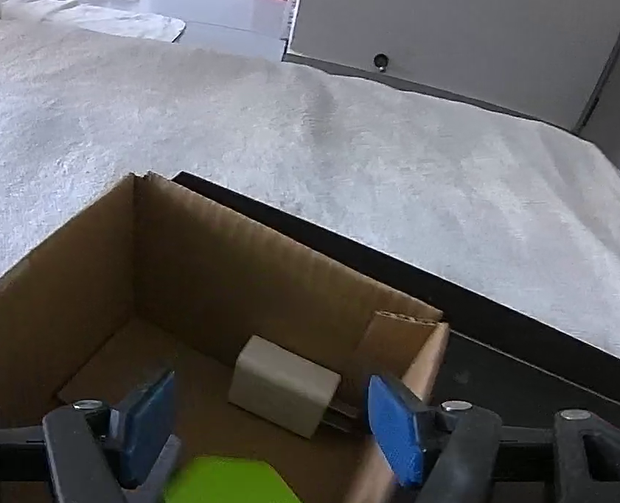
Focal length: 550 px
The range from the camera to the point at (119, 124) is 41.8 centimetres.
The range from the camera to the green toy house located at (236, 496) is 17.5 centimetres.
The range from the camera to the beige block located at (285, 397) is 23.1 centimetres.
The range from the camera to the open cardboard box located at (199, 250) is 22.5 centimetres.
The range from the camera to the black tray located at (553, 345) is 30.8 centimetres.
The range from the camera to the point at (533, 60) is 133.8 centimetres.
